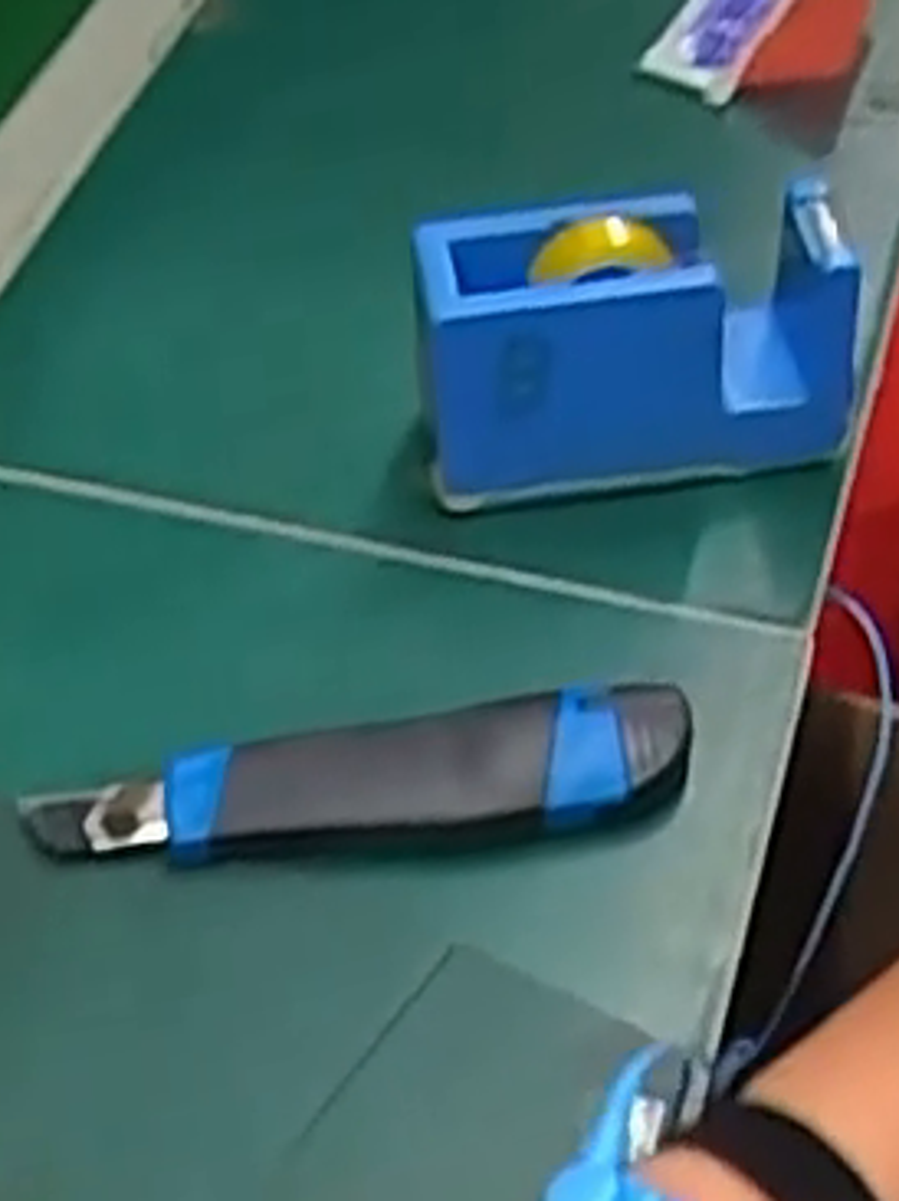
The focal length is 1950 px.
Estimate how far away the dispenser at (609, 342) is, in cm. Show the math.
Edges: (421, 362), (858, 309)
Physical size across the line of sight ≈ 13.6 cm
Size in pixels = √((858 − 421)² + (362 − 309)²) = 440 px
Depth = focal length × physical size ÷ size in pixels = 1950 × 13.6 ÷ 440 = 60.3 cm
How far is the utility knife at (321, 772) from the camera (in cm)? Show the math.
Edges: (23, 827), (691, 746)
Physical size across the line of sight ≈ 18.4 cm
Size in pixels = √((691 − 23)² + (827 − 746)²) = 673 px
Depth = focal length × physical size ÷ size in pixels = 1950 × 18.4 ÷ 673 = 53.3 cm
